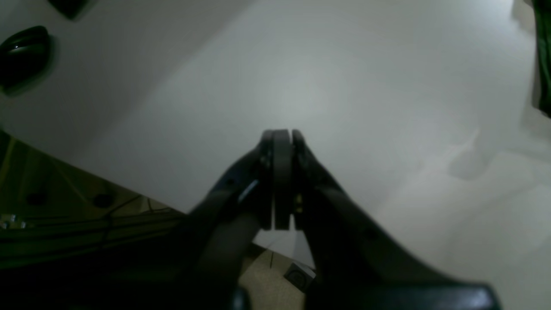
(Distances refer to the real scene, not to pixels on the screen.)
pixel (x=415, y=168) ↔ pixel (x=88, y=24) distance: 15.2 in
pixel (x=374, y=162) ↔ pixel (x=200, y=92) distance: 6.8 in
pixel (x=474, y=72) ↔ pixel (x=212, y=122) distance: 8.8 in
